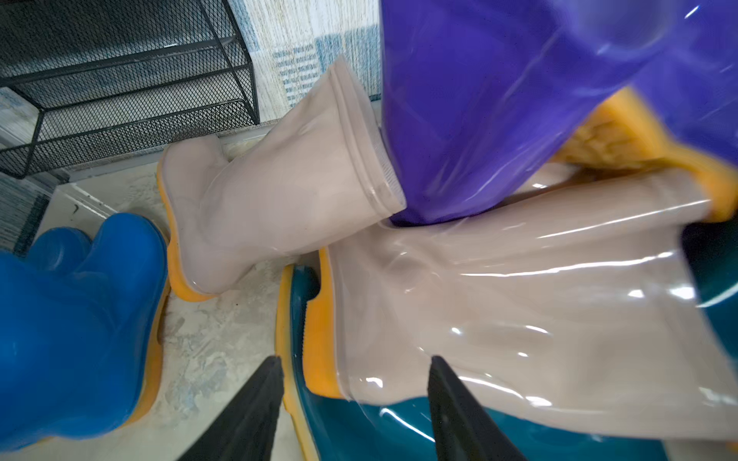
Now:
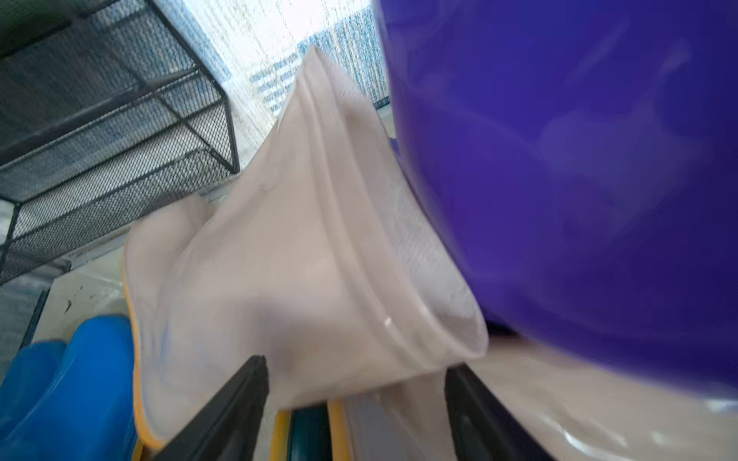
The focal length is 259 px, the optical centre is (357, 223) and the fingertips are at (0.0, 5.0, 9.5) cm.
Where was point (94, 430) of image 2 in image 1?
[130, 284]
